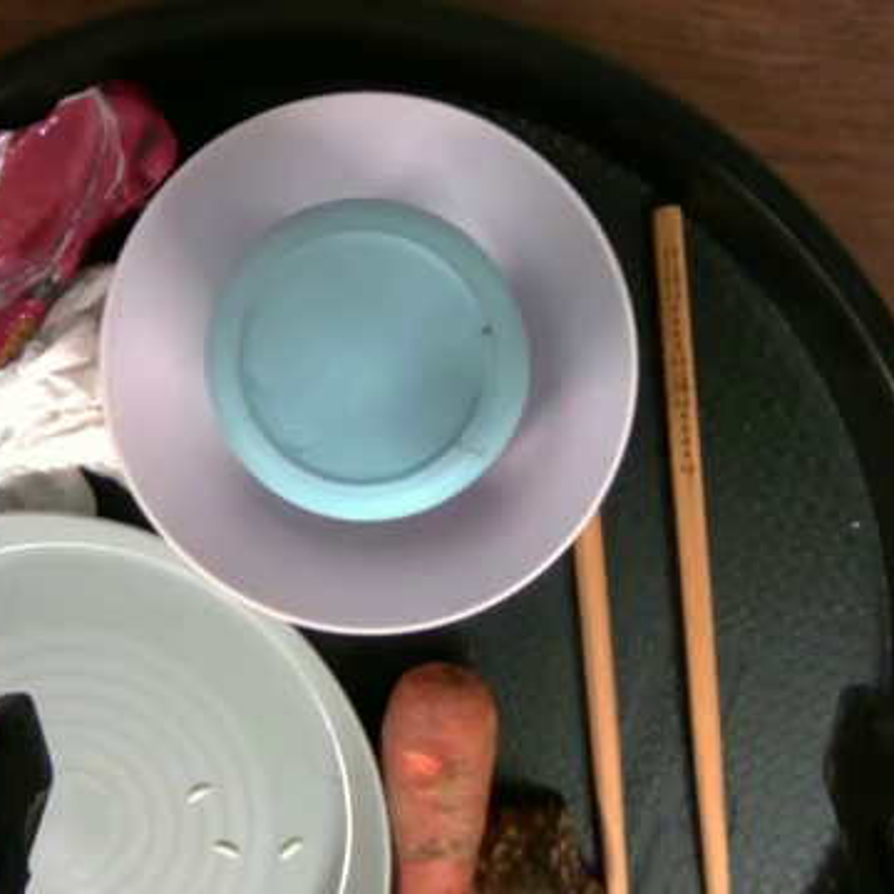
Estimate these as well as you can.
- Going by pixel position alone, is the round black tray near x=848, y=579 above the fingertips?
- Yes.
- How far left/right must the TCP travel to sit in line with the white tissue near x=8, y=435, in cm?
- It's 10.7 cm left.
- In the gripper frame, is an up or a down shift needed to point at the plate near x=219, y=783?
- You'd move down.
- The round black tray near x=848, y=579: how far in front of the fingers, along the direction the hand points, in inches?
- Approx. 4.8 in.
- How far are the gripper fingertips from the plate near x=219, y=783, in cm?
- Estimated at 15.8 cm.
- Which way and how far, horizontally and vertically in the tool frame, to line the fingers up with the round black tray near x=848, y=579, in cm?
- Go 11.7 cm right and 6.4 cm down.
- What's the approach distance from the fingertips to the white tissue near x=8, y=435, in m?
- The white tissue near x=8, y=435 is 0.109 m ahead.
